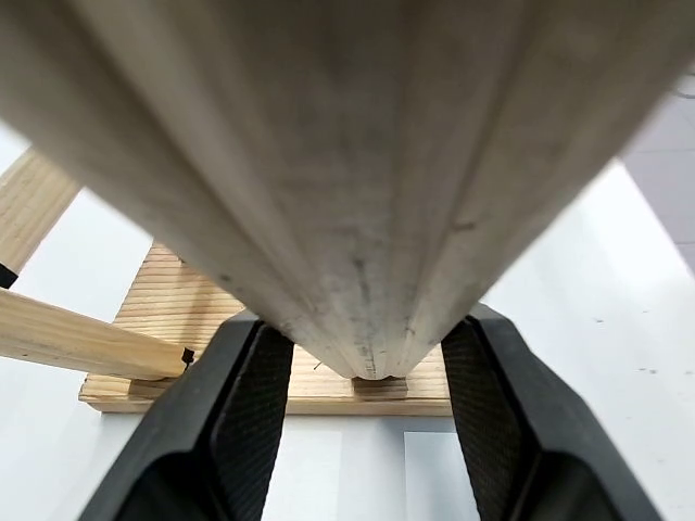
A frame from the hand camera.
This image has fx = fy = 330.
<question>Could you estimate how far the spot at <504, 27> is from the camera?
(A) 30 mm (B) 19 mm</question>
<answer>(A) 30 mm</answer>
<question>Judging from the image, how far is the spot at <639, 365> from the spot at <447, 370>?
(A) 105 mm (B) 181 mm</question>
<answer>(B) 181 mm</answer>
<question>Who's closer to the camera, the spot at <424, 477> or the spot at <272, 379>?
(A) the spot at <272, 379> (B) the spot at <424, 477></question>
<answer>(A) the spot at <272, 379></answer>
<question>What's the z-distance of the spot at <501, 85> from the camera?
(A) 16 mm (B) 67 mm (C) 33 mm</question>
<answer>(C) 33 mm</answer>
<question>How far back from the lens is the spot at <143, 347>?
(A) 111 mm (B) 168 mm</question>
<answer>(B) 168 mm</answer>
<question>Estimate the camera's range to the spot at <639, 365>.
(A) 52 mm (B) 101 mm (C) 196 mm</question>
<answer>(C) 196 mm</answer>
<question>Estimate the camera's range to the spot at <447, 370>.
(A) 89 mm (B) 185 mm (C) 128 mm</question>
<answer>(A) 89 mm</answer>
